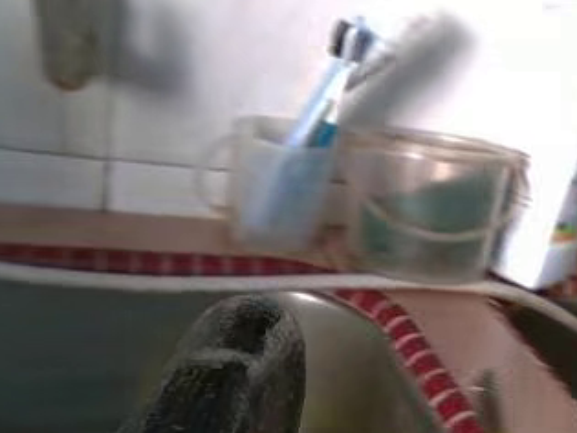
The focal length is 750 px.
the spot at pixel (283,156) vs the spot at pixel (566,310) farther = the spot at pixel (566,310)
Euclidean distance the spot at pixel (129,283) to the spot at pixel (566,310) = 33 cm
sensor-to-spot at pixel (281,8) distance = 50 cm
